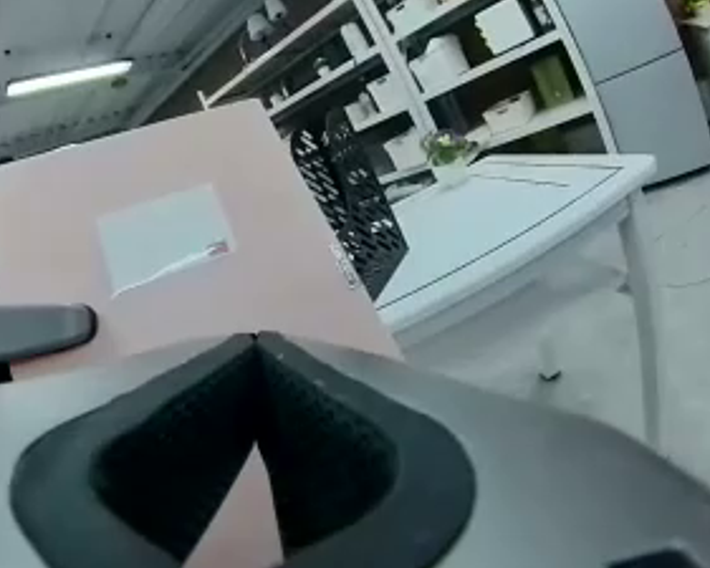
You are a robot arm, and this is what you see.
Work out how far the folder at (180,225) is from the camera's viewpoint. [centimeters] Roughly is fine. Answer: 25 cm or so.
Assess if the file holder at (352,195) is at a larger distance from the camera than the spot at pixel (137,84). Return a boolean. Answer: false
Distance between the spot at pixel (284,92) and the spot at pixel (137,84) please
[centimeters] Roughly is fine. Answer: Just about 247 cm.
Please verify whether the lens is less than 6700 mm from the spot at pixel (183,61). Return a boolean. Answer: true
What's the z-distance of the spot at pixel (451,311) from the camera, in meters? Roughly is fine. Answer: I'd estimate 0.57 m.
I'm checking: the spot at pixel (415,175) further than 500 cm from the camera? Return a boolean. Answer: false
